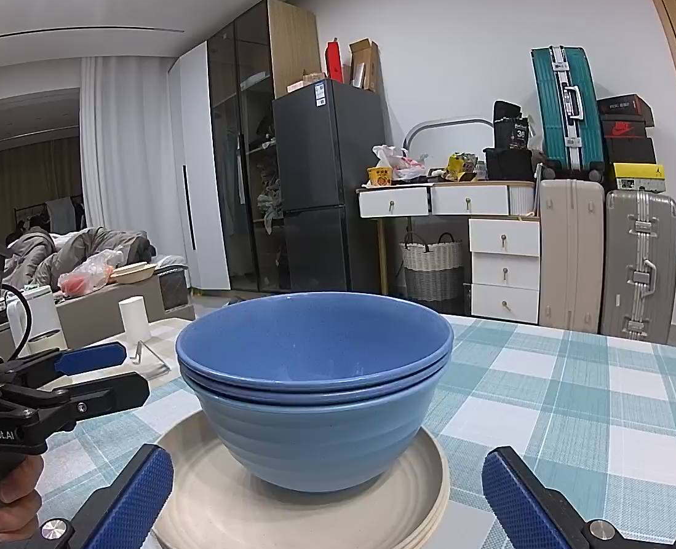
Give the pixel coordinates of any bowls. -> (x=317, y=397)
